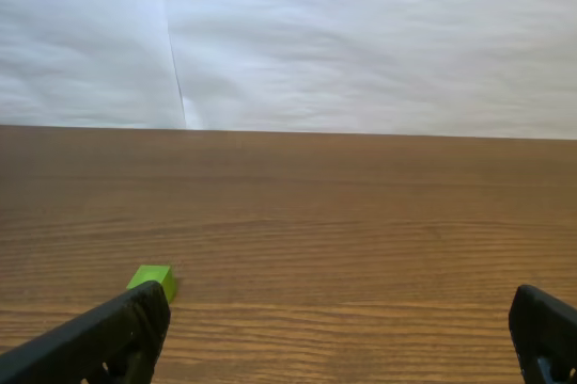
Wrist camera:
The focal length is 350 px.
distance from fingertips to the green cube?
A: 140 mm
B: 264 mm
B: 264 mm

